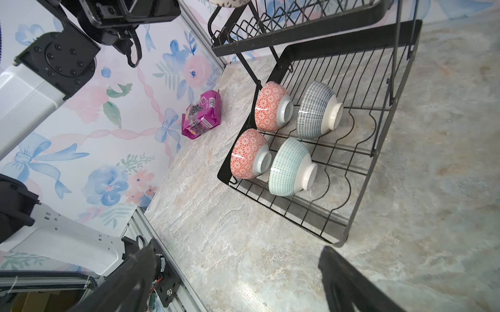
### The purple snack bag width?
approximately 112 millimeters

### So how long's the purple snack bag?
approximately 172 millimeters

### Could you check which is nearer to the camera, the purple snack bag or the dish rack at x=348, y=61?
the dish rack

